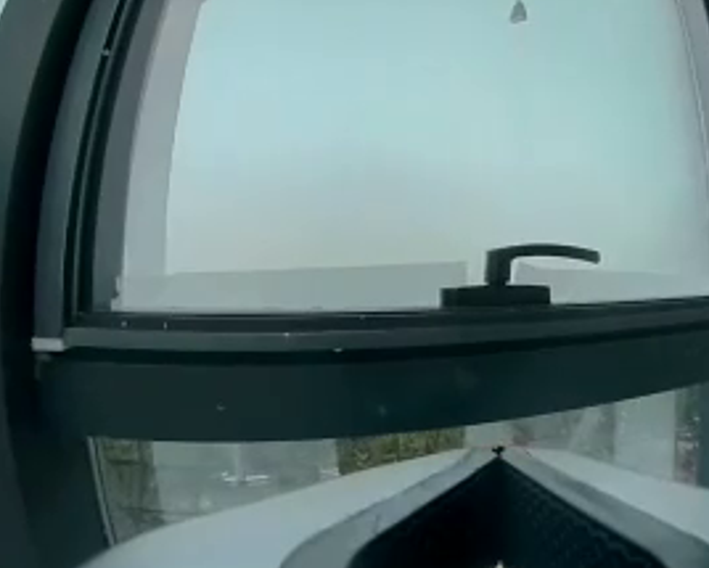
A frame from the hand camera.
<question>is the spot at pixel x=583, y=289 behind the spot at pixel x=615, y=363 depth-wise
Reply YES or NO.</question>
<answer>YES.</answer>
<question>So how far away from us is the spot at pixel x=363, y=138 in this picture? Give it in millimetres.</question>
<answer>417mm.</answer>
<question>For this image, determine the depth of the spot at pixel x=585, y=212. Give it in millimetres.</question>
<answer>419mm.</answer>
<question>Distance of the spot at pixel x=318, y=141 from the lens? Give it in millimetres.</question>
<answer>415mm.</answer>
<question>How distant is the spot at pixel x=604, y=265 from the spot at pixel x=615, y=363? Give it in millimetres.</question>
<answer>134mm.</answer>
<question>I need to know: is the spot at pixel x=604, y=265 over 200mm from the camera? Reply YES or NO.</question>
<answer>YES.</answer>
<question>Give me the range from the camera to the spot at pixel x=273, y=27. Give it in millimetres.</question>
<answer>420mm.</answer>
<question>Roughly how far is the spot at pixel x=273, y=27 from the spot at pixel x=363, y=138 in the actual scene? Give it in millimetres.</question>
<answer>171mm.</answer>
